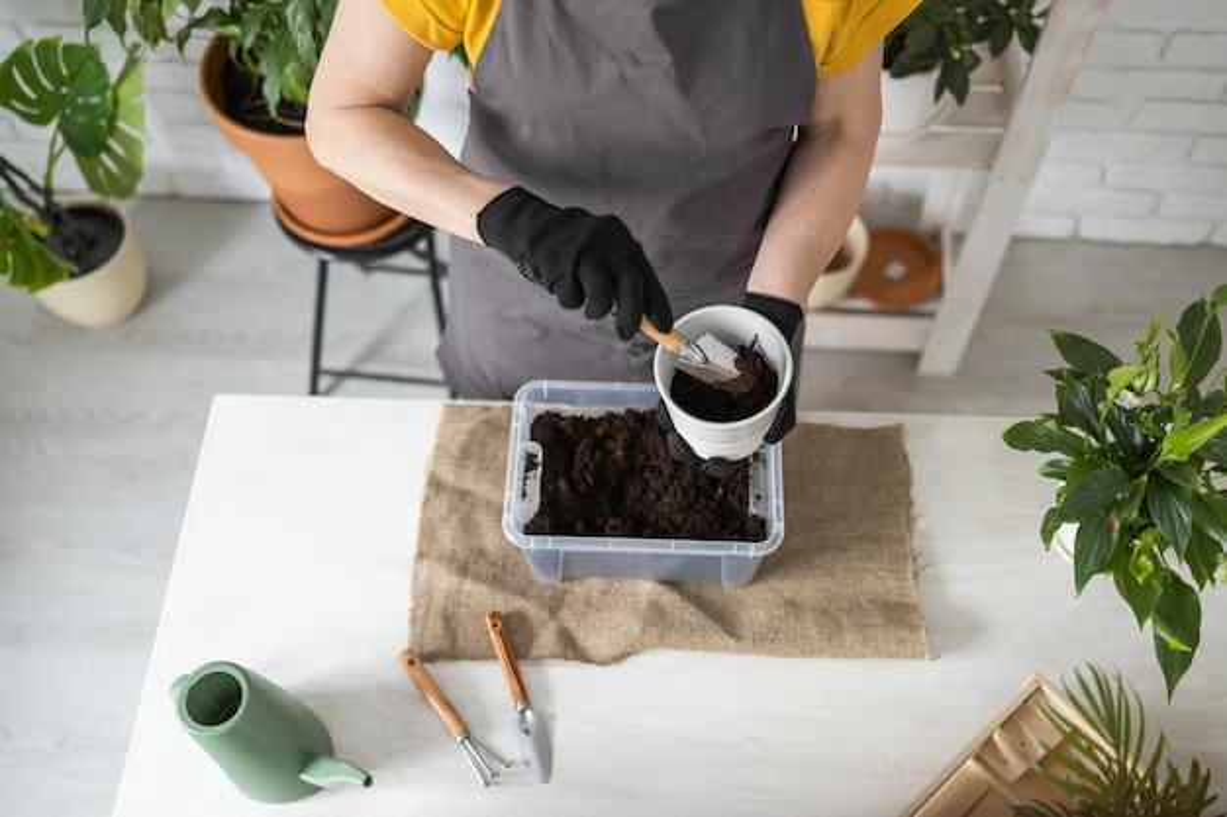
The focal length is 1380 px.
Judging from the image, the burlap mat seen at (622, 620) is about 0.59m long.
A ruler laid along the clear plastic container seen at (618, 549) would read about 0.31m.
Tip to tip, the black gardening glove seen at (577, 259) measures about 0.23m.
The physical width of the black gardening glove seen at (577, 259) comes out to 0.10m.
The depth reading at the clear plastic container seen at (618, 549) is 1.54m.
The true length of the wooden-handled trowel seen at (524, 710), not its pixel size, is 0.20m.
